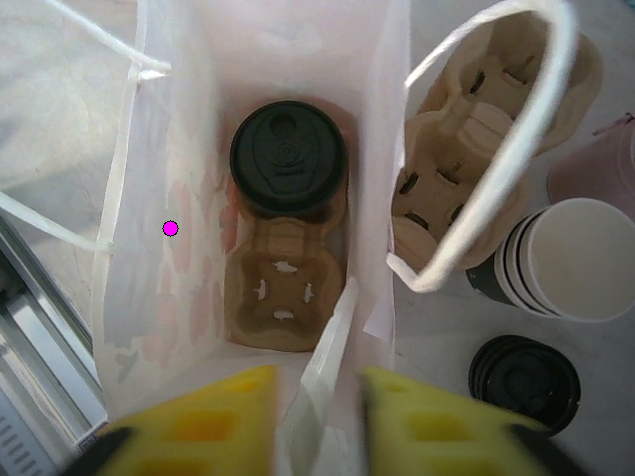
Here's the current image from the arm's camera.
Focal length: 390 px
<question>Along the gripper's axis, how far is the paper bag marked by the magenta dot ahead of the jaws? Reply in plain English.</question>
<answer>The approach depth from the fingertips to the paper bag marked by the magenta dot is about 12.5 centimeters.</answer>
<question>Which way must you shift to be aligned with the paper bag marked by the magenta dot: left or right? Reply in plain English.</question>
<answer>The side of the gripper that the paper bag marked by the magenta dot is on is the left.</answer>
